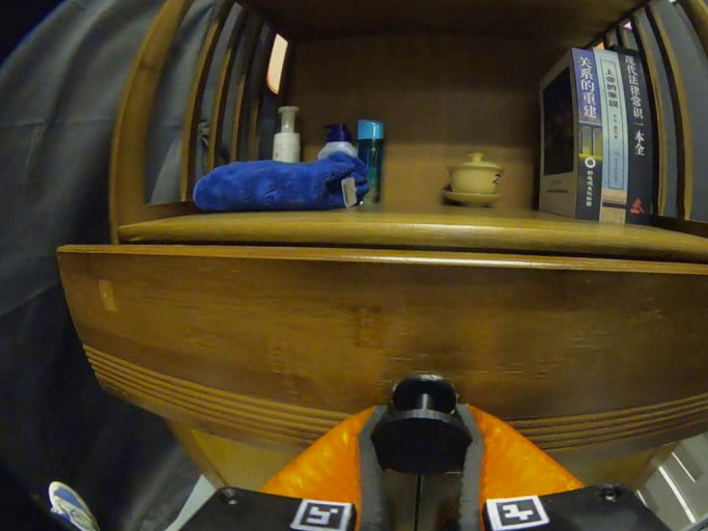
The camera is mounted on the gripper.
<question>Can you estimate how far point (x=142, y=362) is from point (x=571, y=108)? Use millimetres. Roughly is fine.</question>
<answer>507 millimetres</answer>
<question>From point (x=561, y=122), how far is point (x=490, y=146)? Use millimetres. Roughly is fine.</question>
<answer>160 millimetres</answer>
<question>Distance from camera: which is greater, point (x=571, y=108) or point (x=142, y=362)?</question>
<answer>Point (x=571, y=108)</answer>
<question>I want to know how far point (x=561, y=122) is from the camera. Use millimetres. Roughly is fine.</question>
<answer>332 millimetres</answer>
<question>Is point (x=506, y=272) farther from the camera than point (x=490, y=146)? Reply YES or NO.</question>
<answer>NO</answer>
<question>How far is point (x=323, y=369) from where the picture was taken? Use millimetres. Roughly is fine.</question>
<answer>175 millimetres</answer>
